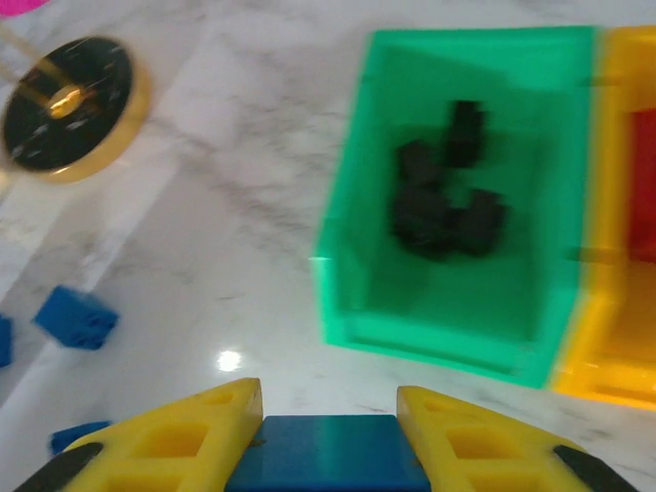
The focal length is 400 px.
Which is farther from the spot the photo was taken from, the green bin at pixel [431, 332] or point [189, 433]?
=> The green bin at pixel [431, 332].
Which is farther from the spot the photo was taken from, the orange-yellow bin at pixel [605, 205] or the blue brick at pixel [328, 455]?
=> The orange-yellow bin.
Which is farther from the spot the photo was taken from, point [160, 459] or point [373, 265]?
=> Point [373, 265].
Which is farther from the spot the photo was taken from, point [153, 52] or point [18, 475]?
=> Point [153, 52].
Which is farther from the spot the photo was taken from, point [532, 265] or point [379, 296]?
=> Point [379, 296].
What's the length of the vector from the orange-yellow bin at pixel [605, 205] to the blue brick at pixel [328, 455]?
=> 16.7 cm.
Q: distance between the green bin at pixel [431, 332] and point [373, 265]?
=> 7.3 cm.
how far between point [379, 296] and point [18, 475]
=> 29.0 cm.
